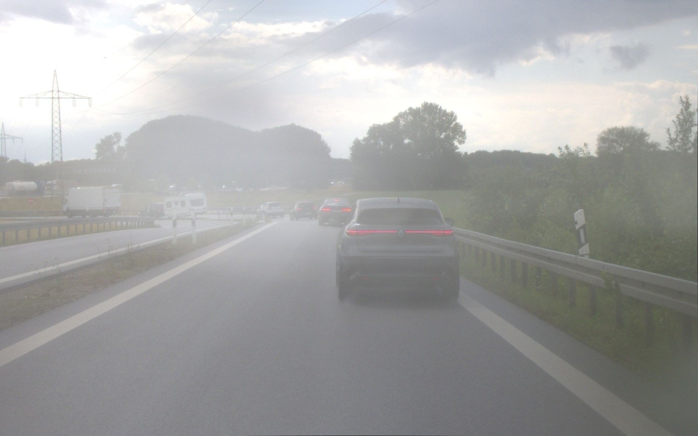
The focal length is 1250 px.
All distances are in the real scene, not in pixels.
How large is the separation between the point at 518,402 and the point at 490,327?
746 centimetres

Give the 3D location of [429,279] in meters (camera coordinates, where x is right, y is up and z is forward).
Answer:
(1.11, -0.88, 16.86)

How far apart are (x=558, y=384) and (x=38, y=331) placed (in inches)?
289

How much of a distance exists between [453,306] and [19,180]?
590cm

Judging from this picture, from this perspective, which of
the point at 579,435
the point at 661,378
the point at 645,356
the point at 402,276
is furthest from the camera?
the point at 402,276

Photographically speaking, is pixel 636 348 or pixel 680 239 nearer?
pixel 636 348

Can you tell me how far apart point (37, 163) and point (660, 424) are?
9.26 meters

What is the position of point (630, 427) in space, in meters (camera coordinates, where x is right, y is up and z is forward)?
(1.90, -1.42, 8.32)

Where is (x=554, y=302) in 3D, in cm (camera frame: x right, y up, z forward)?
(298, -126, 1783)

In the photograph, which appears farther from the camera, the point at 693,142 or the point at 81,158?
the point at 693,142

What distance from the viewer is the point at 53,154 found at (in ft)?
50.0

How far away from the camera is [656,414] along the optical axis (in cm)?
886

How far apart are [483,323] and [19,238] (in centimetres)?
573

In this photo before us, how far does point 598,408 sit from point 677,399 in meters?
0.89

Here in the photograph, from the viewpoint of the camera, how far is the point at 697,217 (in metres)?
16.8

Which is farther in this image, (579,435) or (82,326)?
(82,326)

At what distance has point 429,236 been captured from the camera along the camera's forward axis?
16.9 meters

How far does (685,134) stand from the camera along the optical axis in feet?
73.9

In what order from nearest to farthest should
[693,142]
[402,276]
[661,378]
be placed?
1. [661,378]
2. [402,276]
3. [693,142]

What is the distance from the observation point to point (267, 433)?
315 inches

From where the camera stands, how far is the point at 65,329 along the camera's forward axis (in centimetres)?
1429

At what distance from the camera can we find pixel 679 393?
9926mm

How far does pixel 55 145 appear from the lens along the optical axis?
15.2 meters
